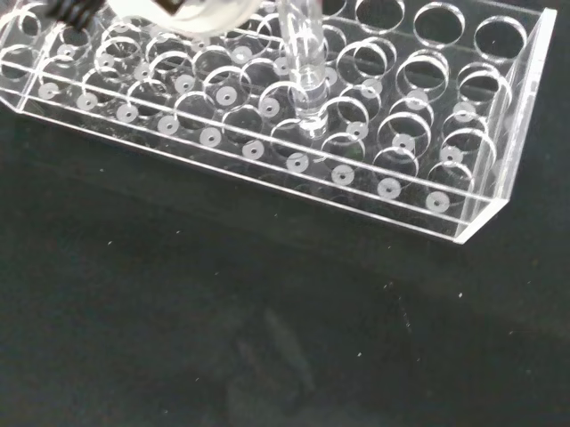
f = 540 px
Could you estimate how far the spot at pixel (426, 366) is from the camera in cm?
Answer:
approx. 24.8 cm
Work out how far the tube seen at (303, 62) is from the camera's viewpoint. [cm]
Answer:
approx. 21.9 cm
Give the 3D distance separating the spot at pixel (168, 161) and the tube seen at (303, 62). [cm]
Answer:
approx. 9.9 cm
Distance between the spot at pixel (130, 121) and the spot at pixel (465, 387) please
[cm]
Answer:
approx. 21.0 cm
